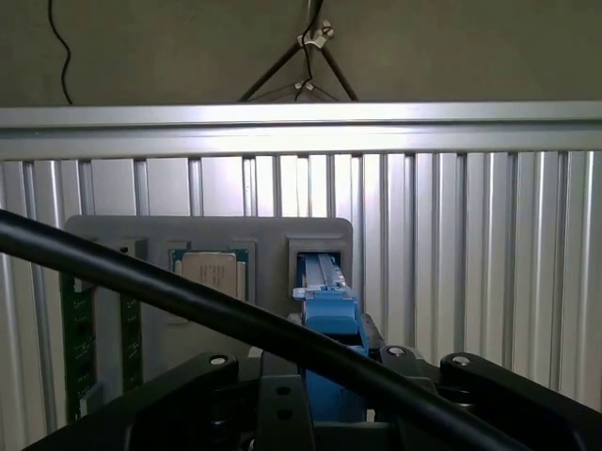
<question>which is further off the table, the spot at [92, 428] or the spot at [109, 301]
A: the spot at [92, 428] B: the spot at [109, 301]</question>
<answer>A</answer>
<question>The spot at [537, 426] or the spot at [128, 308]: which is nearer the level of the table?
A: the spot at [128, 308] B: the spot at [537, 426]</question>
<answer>A</answer>
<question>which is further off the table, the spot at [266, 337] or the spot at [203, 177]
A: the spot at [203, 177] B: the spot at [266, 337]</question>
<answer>B</answer>
